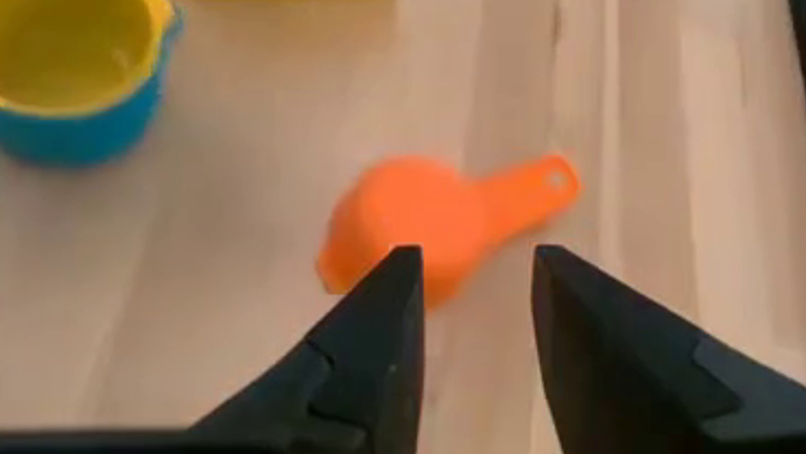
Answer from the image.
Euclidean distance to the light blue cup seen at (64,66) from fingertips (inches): 11.4
